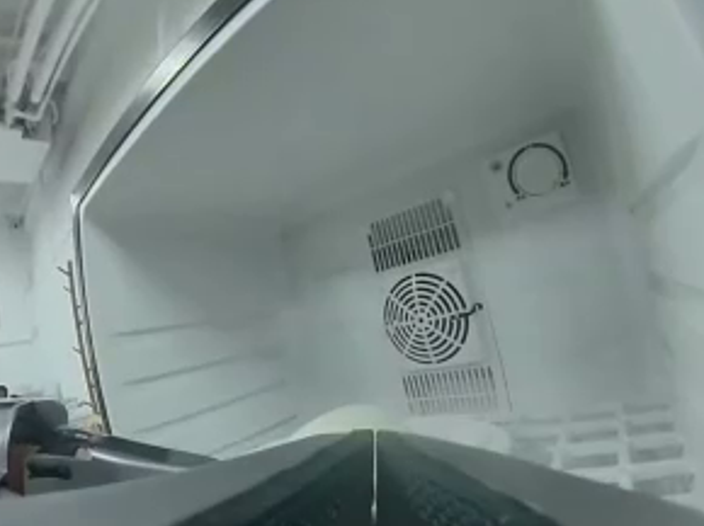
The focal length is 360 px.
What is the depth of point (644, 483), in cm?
12.4
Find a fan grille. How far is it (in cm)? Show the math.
Position in the image: (428, 313)
Opposite edges: (394, 284), (459, 349)
Size in pixels = √((459 − 394)² + (349 − 284)²) = 92 px
True size ≈ 8.0 cm
Depth = focal length × true size / size in pixels = 360 × 8.0 / 92 = 31.3 cm
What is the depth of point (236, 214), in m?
0.340
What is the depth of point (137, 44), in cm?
156.1
